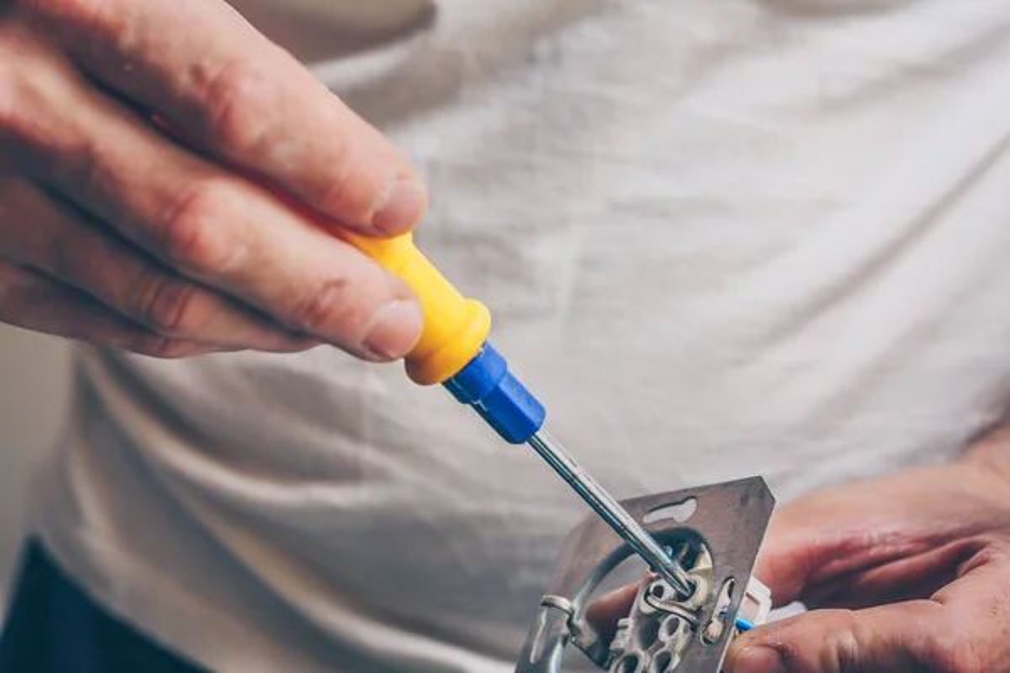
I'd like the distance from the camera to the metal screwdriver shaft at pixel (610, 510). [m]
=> 0.330 meters
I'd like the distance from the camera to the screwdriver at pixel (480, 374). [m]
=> 0.309 meters
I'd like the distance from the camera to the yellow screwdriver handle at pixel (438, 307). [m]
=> 0.297 meters
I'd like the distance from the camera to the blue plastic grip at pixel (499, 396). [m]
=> 0.313 meters
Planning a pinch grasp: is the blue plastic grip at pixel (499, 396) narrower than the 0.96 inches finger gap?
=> yes
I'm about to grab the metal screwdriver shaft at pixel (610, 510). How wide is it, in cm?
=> 0.5 centimeters
